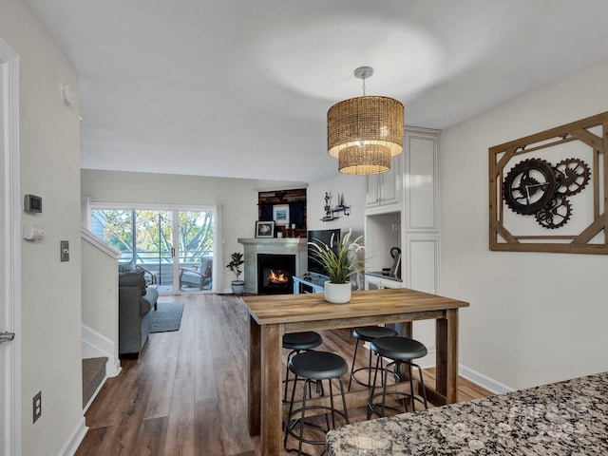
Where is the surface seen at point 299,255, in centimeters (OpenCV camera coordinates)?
(-9, 58, 677)

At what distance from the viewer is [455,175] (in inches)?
122

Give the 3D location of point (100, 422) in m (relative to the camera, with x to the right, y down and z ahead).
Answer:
(-1.44, 1.37, 2.25)

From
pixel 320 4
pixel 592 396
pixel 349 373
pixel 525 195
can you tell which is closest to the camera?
pixel 592 396

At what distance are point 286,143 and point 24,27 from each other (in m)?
2.58

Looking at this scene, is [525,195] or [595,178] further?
[525,195]

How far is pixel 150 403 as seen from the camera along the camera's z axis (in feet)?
8.21

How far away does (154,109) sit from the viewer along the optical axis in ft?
9.05

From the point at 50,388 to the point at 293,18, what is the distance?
2.32m

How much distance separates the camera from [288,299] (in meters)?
2.17

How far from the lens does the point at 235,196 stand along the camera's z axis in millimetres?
7340

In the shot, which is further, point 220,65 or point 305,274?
point 305,274

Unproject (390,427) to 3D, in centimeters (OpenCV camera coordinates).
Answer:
(18, 40, 64)

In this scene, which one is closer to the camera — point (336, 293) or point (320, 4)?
point (320, 4)

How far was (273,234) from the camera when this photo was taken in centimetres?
729

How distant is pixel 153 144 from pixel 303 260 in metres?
3.84

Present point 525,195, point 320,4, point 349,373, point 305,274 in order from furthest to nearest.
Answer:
point 305,274 → point 349,373 → point 525,195 → point 320,4

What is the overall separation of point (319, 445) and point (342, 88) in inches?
94.9

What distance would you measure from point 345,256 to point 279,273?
16.4ft

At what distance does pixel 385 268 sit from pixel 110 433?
304 cm

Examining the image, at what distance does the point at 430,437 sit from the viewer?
2.03ft

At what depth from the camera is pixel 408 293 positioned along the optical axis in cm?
243

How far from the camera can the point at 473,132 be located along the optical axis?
2912mm
